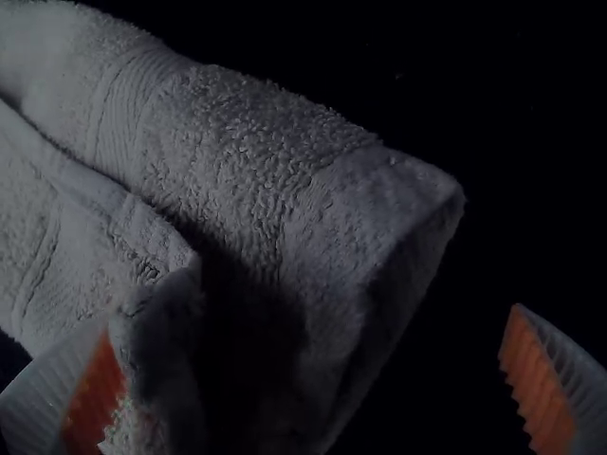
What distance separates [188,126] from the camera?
0.116m

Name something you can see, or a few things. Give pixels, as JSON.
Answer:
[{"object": "towel", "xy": [227, 122]}]

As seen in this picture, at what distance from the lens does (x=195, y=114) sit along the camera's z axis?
0.116m
